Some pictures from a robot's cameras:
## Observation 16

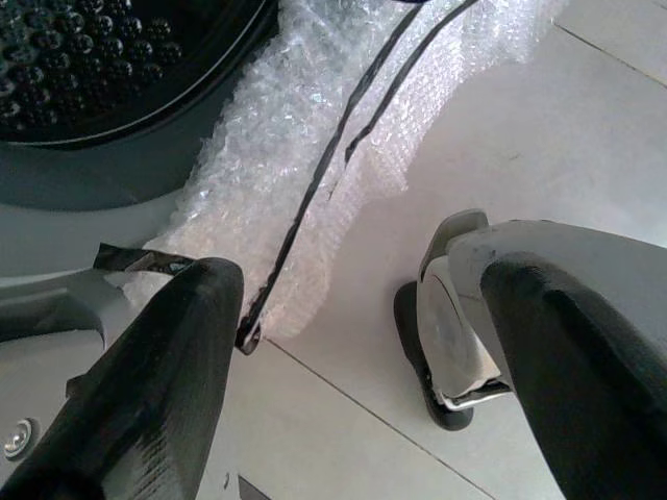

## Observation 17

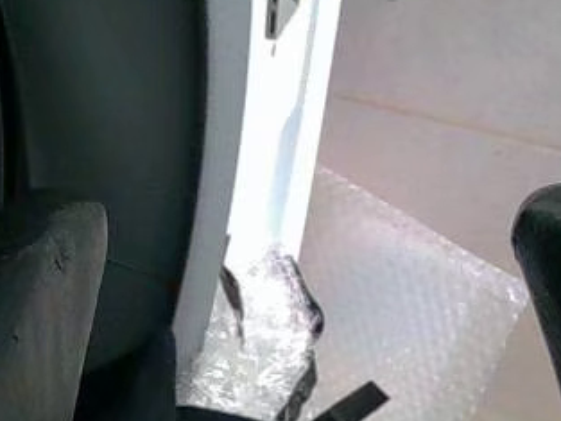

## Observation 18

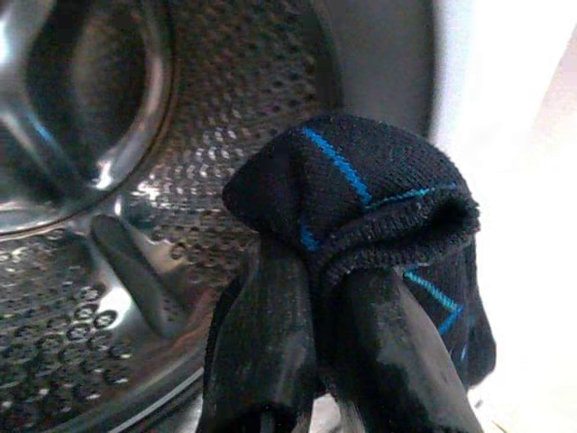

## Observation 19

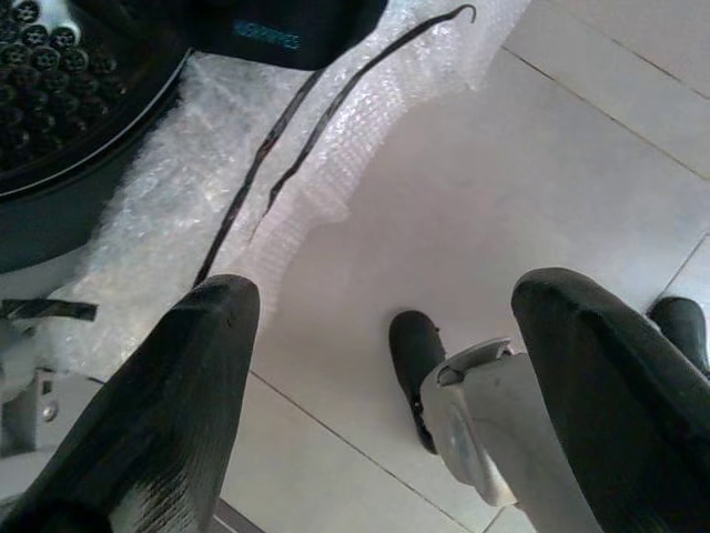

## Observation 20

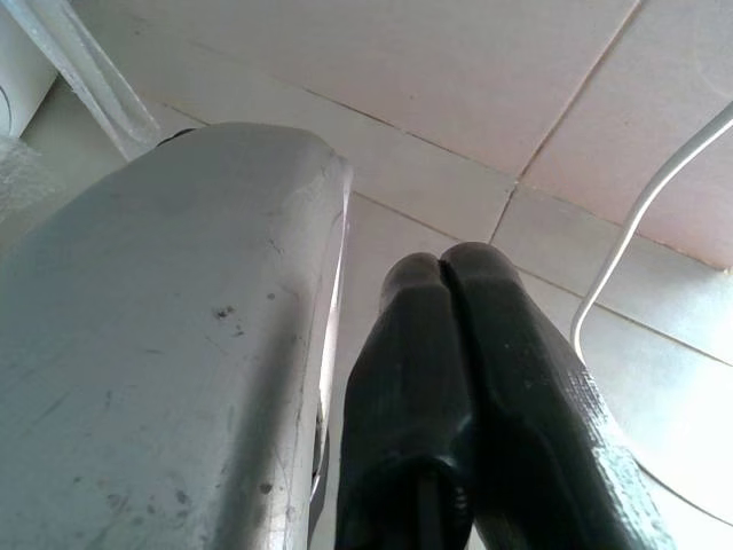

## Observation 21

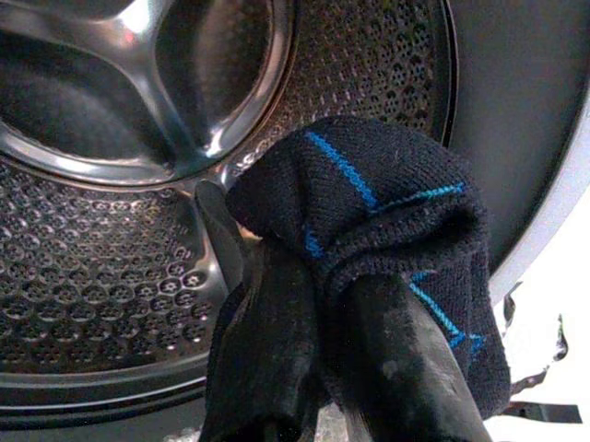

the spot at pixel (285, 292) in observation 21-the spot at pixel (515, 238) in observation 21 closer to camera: spot at pixel (285, 292) in observation 21
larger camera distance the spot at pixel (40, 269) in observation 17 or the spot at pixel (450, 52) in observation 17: spot at pixel (450, 52) in observation 17
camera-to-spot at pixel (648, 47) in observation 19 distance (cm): 57.6
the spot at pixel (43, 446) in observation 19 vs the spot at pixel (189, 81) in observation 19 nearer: spot at pixel (43, 446) in observation 19
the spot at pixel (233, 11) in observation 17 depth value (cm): 19.0
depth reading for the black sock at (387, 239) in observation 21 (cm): 6.6
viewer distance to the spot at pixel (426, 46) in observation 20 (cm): 39.1
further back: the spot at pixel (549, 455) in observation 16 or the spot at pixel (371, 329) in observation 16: spot at pixel (371, 329) in observation 16
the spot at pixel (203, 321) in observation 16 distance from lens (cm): 7.5
